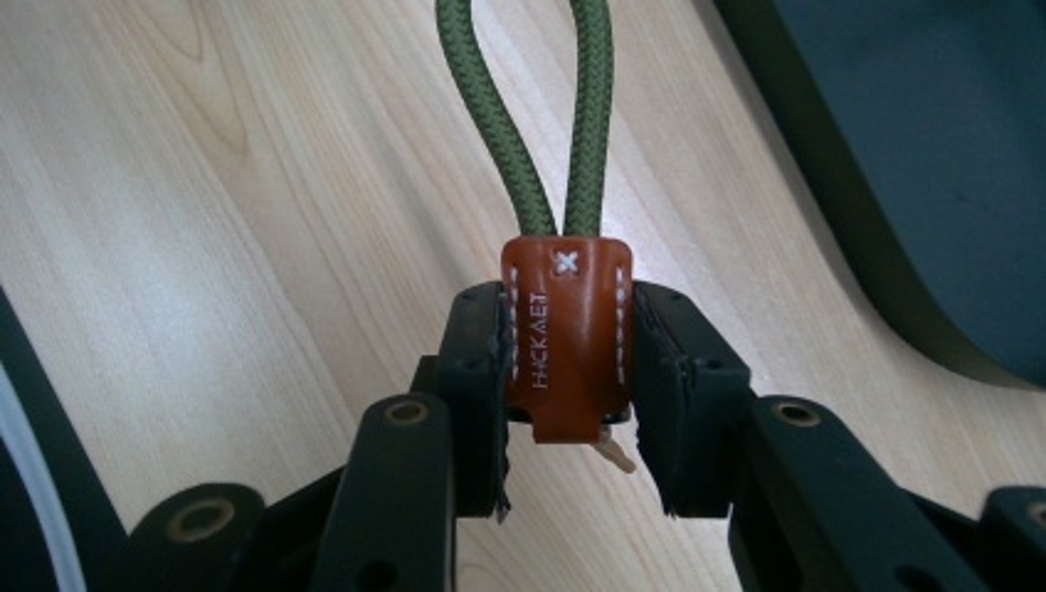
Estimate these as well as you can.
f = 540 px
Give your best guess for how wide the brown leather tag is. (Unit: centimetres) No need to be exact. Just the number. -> 2
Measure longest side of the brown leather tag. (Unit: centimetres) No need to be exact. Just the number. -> 3
